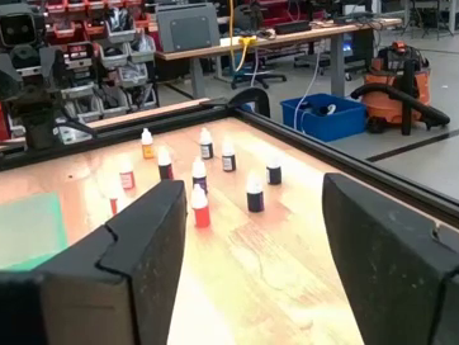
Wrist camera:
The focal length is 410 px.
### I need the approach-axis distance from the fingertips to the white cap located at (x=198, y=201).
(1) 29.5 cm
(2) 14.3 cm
1

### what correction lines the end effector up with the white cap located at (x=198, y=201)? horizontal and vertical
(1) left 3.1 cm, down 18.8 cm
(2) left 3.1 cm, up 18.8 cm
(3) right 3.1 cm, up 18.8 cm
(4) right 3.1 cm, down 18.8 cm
1

